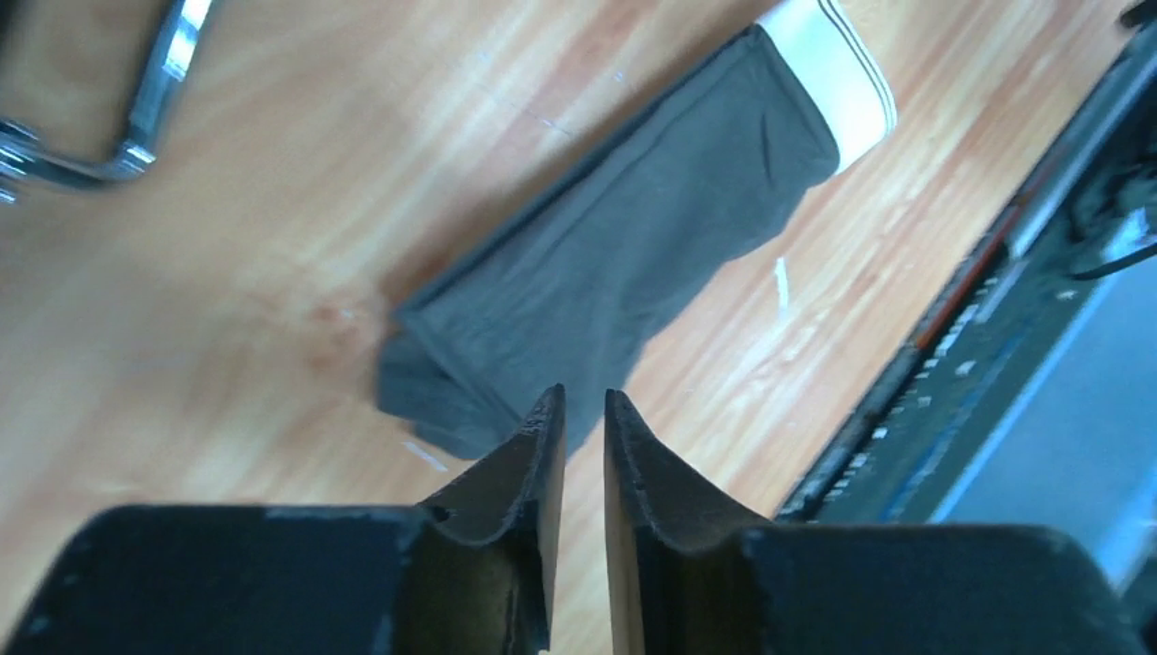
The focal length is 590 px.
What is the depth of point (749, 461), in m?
0.338
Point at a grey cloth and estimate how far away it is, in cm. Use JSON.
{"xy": [543, 310], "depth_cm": 22.8}
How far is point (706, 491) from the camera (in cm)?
8.6
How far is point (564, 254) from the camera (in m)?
0.228
